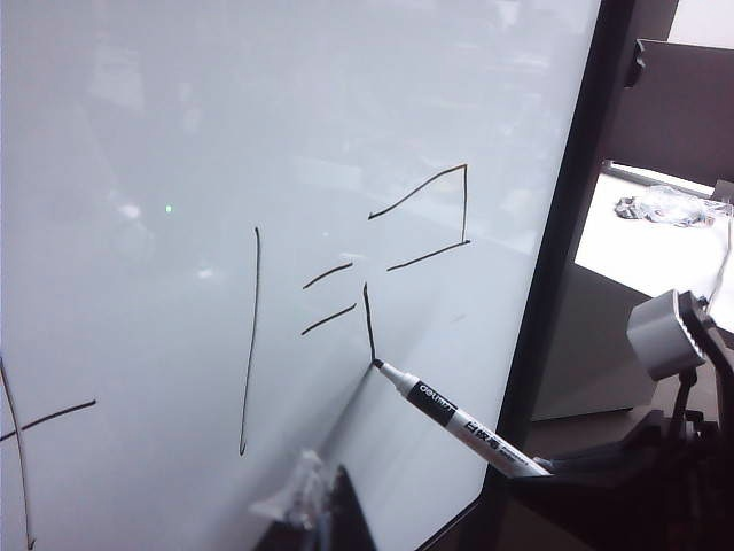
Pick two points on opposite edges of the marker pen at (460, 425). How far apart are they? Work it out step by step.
Real size ≈ 11.1 cm
Edge pixels: (373, 362), (530, 476)
Apparent size = √((530 − 373)² + (476 − 362)²) = 194 px
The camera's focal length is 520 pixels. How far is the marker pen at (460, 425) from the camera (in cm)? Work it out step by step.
Distance = focal length × real size / apparent size = 520 × 11.1 / 194 = 29.8 cm
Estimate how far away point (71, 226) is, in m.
0.178
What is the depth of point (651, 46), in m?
1.378
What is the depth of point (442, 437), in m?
0.442
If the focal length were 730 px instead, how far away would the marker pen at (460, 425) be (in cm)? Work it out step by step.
Distance = focal length × real size / apparent size = 730 × 11.1 / 194 = 41.8 cm
